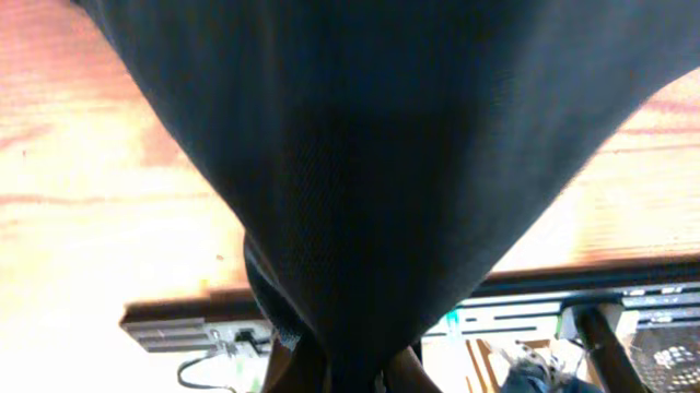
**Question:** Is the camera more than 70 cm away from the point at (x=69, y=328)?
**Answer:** No.

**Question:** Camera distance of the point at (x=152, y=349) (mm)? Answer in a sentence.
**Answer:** The point at (x=152, y=349) has a depth from the camera of 390 mm.

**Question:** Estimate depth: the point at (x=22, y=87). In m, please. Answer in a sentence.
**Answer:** The z-distance from the camera to the point at (x=22, y=87) is 0.230 m.

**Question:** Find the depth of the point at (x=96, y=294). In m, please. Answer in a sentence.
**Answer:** From the viewpoint of this photo, the point at (x=96, y=294) is 0.368 m away.

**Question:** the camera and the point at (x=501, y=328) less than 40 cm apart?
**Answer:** Yes.

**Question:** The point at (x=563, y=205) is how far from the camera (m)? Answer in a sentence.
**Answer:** Seen from the camera, the point at (x=563, y=205) lies at a depth of 0.256 m.

